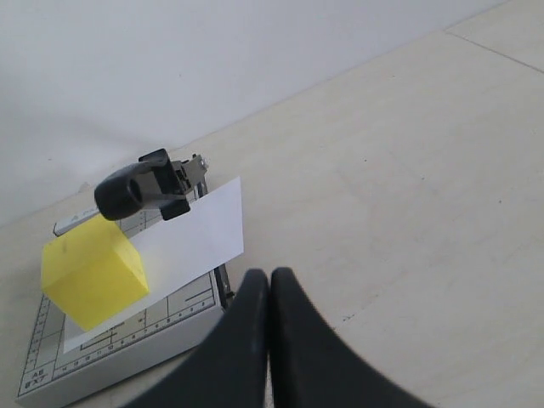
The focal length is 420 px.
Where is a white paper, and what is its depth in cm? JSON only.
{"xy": [180, 248], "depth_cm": 39.3}
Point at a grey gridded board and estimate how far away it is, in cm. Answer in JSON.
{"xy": [172, 326], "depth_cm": 32.4}
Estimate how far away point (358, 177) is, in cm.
43.5
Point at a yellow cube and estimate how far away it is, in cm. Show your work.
Location: (93, 276)
Edges: (49, 298), (133, 246)
Apparent size = √((133 − 49)² + (298 − 246)²) = 99 px
Actual size ≈ 8.0 cm
Distance from the camera = focal length × actual size ÷ apparent size = 420 × 8.0 ÷ 99 = 33.9 cm
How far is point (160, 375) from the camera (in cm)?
33.9
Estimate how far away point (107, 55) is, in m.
0.542
